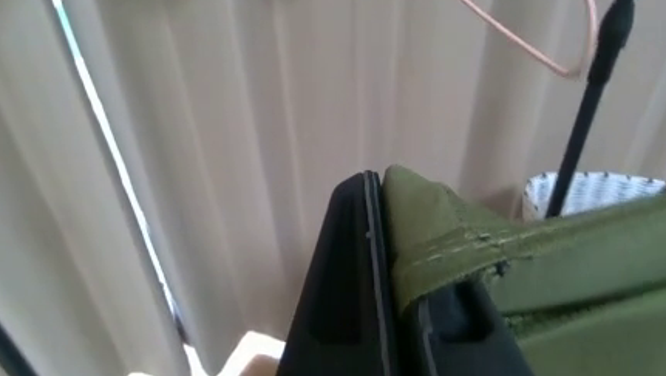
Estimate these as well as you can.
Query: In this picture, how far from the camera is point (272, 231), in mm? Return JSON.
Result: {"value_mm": 912}
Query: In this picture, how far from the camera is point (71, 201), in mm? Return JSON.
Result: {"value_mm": 771}
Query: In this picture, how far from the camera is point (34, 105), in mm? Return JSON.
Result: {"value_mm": 667}
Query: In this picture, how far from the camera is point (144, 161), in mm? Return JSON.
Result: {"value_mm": 748}
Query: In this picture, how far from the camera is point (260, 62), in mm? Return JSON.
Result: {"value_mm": 733}
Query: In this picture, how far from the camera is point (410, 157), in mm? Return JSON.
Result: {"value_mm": 960}
